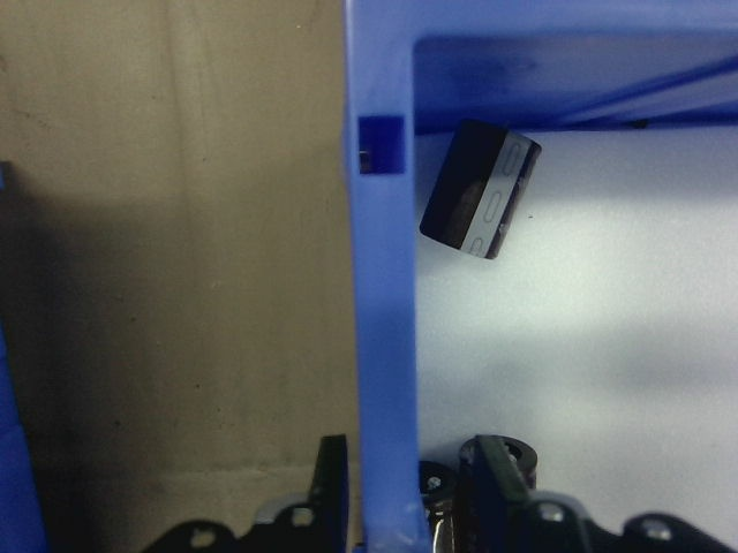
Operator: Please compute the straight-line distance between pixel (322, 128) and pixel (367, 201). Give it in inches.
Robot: Approx. 5.2 inches.
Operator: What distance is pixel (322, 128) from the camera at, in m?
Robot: Approx. 0.220 metres.
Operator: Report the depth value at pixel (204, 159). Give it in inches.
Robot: Approx. 8.6 inches.
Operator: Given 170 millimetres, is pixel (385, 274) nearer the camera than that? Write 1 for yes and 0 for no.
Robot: 1
